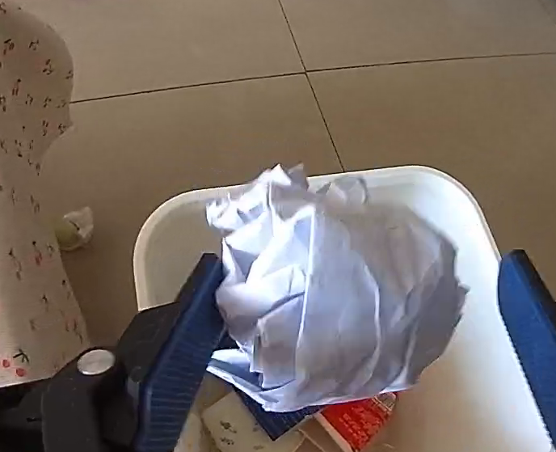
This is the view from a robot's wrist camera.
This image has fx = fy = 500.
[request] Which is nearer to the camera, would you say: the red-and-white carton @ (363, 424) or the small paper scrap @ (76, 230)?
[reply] red-and-white carton
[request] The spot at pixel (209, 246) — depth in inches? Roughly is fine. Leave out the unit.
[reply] 12
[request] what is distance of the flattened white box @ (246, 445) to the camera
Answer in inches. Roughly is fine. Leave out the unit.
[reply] 16
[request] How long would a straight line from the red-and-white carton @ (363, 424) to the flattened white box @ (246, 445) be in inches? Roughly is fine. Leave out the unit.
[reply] 4
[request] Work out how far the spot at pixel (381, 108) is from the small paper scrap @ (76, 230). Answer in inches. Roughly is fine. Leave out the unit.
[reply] 18
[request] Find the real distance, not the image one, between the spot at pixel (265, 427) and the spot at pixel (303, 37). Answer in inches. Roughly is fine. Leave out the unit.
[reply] 22
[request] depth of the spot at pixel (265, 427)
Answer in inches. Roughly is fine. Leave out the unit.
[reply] 17
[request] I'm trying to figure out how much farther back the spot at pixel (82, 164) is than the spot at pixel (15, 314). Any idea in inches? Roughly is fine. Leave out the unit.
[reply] 15
